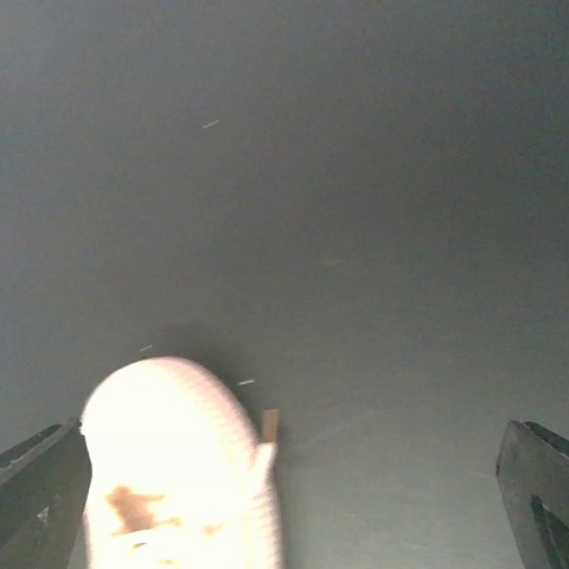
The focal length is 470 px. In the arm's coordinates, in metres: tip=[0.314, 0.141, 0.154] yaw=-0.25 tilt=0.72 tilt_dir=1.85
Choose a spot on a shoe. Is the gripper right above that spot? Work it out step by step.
Shoe: at (183, 497)
Spot straight below the gripper: (415, 394)
Offset right in the picture ≈ -0.105 m
Offset up in the picture ≈ -0.050 m
Picture right, in the arm's axes = (cos(yaw), sin(yaw)) = (cos(-0.25), sin(-0.25)) = (0.969, -0.247)
Picture up, in the arm's axes = (-sin(yaw), cos(yaw)) = (0.247, 0.969)
Move = offset right × picture right + offset up × picture up = -0.105 × (0.969, -0.247) + (-0.050) × (0.247, 0.969) = (-0.114, -0.023) m
New position = tip + move = (0.314, 0.141) + (-0.114, -0.023) = (0.200, 0.118) m
Length of the move = √((-0.114)² + (-0.023)²) = 0.116 m
Lined up (within 0.02 m)? 0.116 ≥ 0.02, so no
